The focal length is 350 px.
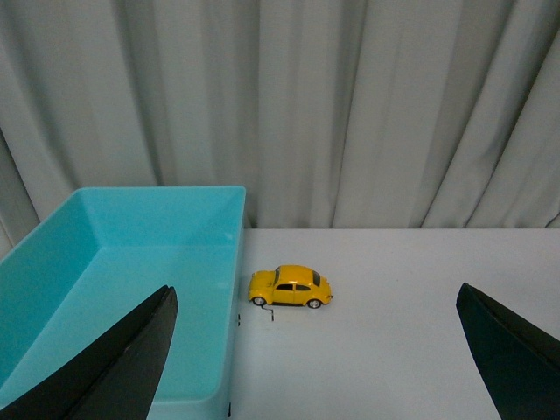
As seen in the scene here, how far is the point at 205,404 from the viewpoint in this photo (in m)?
0.245

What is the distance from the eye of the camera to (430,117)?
475 mm

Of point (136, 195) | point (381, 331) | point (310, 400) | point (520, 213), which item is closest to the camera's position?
point (310, 400)

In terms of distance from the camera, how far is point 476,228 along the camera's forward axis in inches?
24.12

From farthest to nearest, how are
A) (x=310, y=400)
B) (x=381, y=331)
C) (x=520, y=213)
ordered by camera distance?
(x=520, y=213) → (x=381, y=331) → (x=310, y=400)

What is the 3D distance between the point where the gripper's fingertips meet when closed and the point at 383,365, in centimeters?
33.3

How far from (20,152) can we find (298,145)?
406 mm

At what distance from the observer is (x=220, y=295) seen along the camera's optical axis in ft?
1.514

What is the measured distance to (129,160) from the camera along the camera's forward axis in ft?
1.683

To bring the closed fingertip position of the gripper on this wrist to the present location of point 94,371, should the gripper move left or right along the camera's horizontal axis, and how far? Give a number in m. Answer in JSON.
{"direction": "left", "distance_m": 0.045}

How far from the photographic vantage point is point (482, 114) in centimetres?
47.4

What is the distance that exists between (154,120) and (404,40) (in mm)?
346

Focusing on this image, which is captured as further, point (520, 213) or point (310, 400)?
point (520, 213)

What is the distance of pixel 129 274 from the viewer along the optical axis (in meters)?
0.496

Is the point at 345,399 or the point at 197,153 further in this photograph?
the point at 197,153

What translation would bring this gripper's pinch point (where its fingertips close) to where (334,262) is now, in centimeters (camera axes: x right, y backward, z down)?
(7.4, -42.6, 5.0)

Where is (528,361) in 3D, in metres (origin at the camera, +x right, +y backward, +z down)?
(0.054, -0.075, 0.032)

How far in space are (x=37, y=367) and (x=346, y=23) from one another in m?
0.529

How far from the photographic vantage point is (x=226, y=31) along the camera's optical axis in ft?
1.406

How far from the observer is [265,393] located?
35.2 centimetres

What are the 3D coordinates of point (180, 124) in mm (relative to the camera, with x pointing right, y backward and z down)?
(-138, -487, -126)

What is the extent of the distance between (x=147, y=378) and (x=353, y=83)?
45.2cm

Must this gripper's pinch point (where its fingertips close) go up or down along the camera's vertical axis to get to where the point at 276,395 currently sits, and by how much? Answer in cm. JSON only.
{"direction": "down", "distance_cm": 16.1}

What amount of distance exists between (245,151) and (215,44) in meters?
0.154

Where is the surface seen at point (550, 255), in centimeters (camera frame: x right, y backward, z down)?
(43.2, -55.1, 6.4)

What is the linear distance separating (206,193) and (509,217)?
50.9 cm

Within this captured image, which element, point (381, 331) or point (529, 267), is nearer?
point (381, 331)
